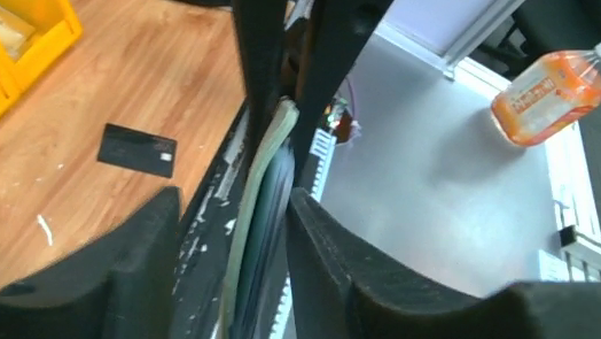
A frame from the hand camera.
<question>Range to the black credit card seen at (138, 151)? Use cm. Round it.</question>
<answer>56</answer>
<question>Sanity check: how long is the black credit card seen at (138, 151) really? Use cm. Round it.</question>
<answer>8</answer>
